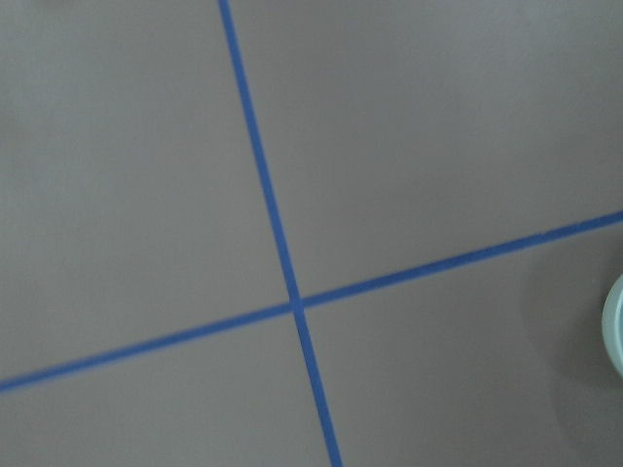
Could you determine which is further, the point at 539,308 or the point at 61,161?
the point at 61,161

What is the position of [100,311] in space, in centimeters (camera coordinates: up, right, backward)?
(-7.0, -19.5, -41.9)

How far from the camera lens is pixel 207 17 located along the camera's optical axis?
449 mm

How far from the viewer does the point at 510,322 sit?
40.5 centimetres

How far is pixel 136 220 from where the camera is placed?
428mm

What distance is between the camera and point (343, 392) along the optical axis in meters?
0.403

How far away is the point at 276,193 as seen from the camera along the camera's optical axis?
1.400 feet

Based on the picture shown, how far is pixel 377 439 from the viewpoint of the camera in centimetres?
39.7

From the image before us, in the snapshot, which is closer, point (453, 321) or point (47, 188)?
point (453, 321)

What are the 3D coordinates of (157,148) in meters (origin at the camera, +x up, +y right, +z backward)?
(0.085, -0.149, -0.436)

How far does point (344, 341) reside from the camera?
0.408m

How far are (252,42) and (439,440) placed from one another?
0.409 m

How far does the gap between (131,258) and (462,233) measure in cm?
30.8

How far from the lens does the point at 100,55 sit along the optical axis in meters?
0.449

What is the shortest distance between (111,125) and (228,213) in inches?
5.72

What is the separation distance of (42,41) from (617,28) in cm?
56.6

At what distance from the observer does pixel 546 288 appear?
0.408 m

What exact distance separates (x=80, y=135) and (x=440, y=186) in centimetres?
34.9

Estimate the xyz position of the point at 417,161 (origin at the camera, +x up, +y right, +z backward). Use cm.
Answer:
(7.1, 9.9, -42.5)

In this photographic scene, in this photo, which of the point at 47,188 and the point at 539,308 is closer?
the point at 539,308

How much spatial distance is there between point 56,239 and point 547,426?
0.477 meters
